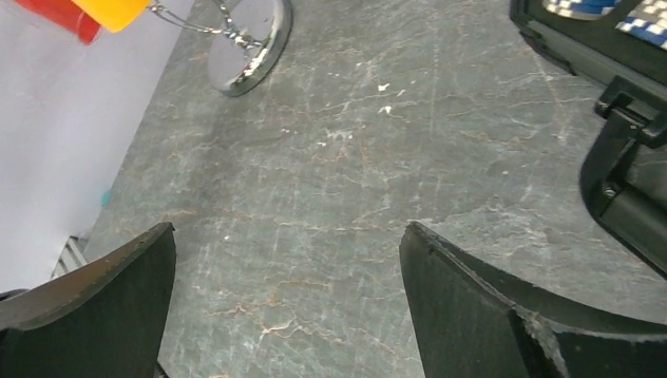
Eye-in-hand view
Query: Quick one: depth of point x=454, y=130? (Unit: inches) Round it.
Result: 14 inches
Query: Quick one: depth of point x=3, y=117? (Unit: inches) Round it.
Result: 27 inches
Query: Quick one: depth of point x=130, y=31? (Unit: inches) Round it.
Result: 31 inches
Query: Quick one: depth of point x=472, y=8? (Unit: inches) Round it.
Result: 15 inches
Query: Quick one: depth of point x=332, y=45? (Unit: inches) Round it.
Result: 19 inches
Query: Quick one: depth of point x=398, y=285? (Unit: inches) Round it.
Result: 13 inches
